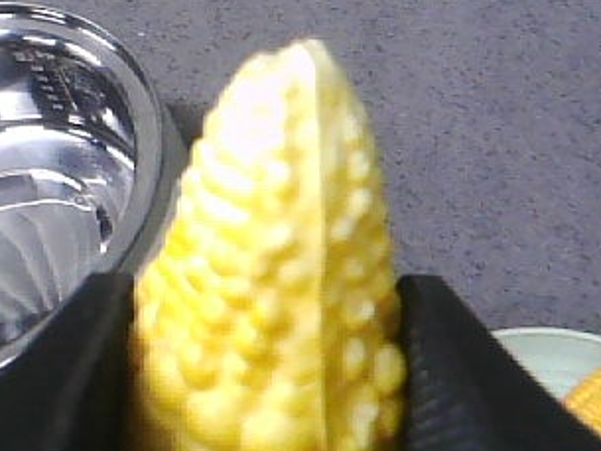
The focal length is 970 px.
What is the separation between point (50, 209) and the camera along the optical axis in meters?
0.575

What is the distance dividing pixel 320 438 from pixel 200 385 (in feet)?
0.044

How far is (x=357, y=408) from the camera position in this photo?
10.5 cm

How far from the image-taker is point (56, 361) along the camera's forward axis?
0.306 ft

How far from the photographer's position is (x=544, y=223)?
1.815ft

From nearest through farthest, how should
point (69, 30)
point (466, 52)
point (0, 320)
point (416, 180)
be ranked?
point (69, 30) → point (0, 320) → point (416, 180) → point (466, 52)

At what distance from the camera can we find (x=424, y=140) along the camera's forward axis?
595mm

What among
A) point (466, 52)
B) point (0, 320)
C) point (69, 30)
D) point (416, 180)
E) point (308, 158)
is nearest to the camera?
point (308, 158)

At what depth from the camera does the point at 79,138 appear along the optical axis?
553 millimetres

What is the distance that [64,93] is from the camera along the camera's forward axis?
53.6 cm

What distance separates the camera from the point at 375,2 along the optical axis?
0.662 m

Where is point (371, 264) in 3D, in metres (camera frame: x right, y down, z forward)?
(0.008, 0.004, 0.105)

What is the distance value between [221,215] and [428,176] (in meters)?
0.488

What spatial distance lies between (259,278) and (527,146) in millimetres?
505

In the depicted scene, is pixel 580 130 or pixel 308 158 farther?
pixel 580 130

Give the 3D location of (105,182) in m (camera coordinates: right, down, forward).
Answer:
(-0.110, -0.024, 0.548)

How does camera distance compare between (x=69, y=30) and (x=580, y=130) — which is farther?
(x=580, y=130)

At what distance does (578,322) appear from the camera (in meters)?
0.520

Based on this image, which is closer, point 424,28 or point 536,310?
point 536,310

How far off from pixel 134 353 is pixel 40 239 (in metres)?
0.479

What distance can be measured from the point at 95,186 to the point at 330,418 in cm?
46.9

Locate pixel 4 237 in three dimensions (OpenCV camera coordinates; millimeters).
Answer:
(-174, 7, 575)
